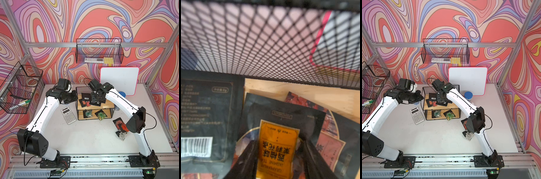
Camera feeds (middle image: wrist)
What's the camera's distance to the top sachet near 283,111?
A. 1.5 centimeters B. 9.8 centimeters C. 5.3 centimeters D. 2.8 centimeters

B

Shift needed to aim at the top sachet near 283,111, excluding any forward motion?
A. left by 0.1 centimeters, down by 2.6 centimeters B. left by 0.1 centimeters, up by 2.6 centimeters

B

